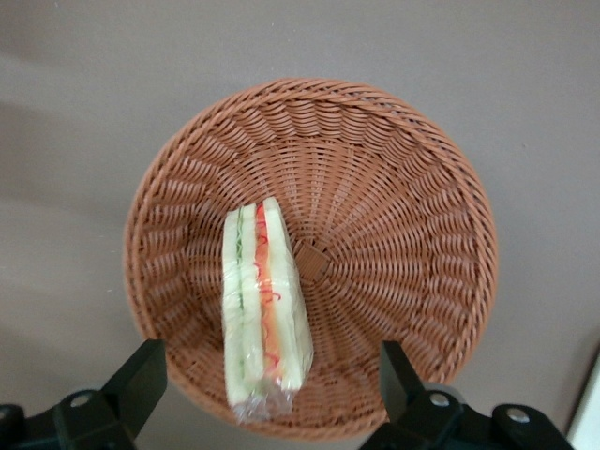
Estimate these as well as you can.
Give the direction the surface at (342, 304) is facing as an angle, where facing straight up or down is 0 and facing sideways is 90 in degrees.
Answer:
6 degrees
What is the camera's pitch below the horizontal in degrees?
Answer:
81 degrees
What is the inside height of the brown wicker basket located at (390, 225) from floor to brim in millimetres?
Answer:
43 millimeters
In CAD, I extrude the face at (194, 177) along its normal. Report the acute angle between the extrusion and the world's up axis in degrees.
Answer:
61 degrees
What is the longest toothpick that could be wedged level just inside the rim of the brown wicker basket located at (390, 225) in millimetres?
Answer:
275 millimeters
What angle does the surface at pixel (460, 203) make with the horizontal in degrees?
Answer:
64 degrees
